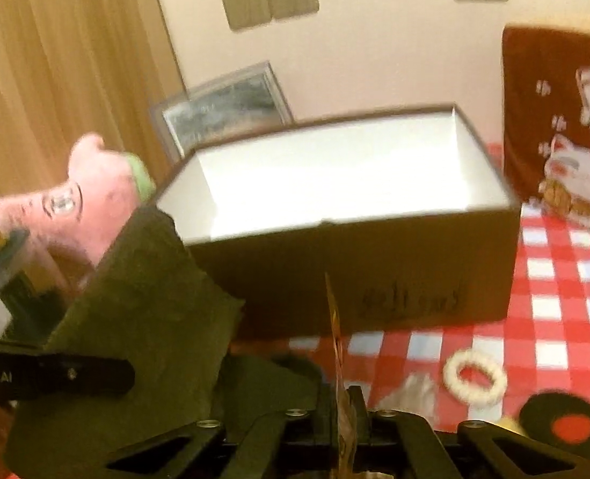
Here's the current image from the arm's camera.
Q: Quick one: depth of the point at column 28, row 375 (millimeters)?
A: 135 millimeters
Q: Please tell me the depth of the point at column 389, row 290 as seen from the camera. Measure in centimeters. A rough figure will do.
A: 31 centimeters
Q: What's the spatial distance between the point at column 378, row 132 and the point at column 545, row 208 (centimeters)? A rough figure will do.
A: 22 centimeters
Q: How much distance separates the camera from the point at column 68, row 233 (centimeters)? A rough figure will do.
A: 46 centimeters
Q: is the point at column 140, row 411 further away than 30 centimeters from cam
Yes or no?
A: no
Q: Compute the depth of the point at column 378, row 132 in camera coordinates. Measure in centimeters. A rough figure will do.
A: 48 centimeters
